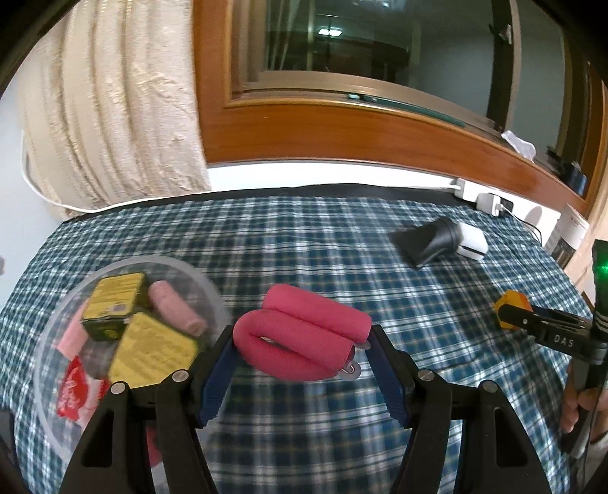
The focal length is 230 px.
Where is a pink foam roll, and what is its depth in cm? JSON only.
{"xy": [300, 336], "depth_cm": 9.5}
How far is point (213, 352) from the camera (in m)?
0.089
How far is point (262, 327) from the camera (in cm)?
9.9
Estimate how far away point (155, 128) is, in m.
0.271
